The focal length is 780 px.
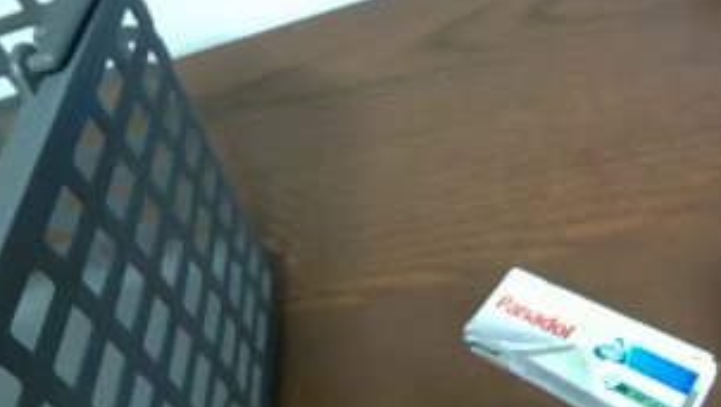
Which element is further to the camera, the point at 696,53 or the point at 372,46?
the point at 372,46

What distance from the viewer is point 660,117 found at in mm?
514

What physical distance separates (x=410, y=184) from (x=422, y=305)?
105 millimetres

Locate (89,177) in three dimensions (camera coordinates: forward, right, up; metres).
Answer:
(0.291, -0.101, 0.010)

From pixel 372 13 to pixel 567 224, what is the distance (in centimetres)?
31.9

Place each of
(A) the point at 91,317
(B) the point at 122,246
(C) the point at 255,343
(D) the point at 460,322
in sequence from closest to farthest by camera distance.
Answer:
(A) the point at 91,317 < (B) the point at 122,246 < (C) the point at 255,343 < (D) the point at 460,322

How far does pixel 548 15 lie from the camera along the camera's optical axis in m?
0.623

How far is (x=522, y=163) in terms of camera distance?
1.743 feet

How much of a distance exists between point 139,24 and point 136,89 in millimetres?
33

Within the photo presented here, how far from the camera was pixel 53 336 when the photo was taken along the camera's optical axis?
24.4cm

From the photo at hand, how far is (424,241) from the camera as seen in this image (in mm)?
516

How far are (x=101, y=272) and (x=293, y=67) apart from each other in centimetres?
43.2

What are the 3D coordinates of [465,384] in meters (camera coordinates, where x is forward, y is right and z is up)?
(0.437, 0.060, -0.102)

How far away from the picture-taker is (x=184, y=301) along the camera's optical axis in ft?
1.131

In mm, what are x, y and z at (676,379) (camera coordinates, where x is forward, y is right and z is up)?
(363, 150, -84)

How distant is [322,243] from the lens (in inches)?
21.49

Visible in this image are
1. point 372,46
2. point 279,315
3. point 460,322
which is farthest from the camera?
point 372,46

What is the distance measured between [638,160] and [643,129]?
0.028m

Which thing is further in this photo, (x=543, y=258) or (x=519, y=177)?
(x=519, y=177)

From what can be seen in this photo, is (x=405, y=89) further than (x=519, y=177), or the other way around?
(x=405, y=89)

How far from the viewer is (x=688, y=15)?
22.44 inches

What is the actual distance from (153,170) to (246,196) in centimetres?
26.5

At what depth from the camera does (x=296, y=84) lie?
0.679 meters
